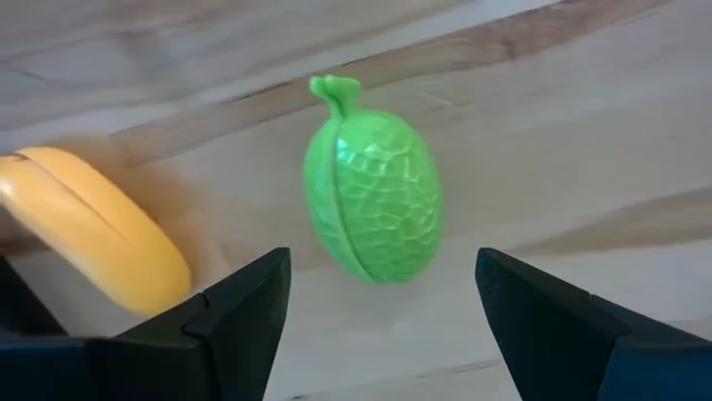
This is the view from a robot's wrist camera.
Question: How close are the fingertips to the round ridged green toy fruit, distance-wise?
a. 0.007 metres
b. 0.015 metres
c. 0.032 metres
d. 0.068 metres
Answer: c

